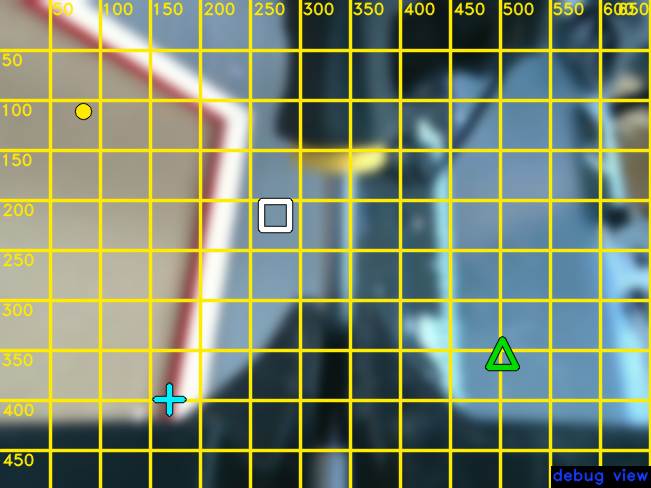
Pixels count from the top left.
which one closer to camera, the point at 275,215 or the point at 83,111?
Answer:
point at 83,111
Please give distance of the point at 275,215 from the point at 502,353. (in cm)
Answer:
25.8
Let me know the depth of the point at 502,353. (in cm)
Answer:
55.3
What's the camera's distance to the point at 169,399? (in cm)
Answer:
30.2
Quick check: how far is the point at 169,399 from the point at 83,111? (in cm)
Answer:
14.0
